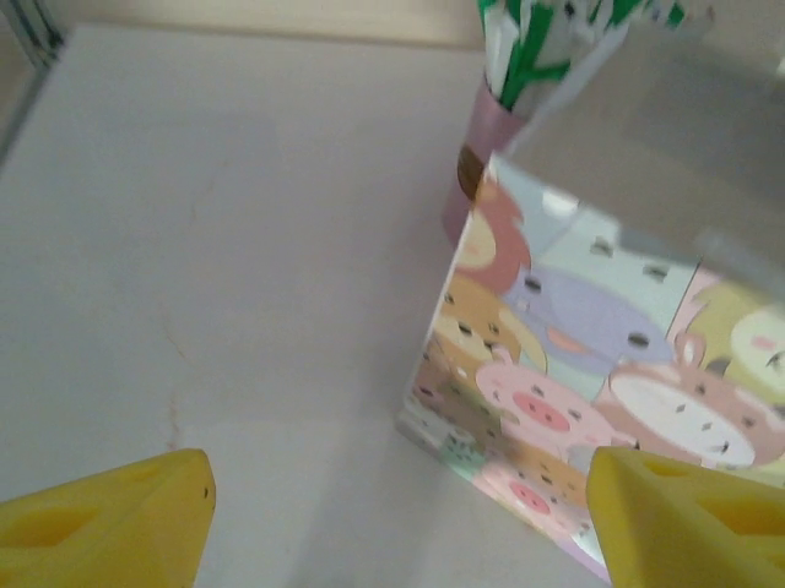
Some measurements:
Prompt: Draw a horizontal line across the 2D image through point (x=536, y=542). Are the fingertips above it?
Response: yes

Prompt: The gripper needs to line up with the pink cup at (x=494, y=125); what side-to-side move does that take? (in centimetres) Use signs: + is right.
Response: +6.8

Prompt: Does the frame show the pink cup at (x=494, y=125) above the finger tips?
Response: yes

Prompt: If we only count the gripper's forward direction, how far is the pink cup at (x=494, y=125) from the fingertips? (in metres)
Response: 0.289

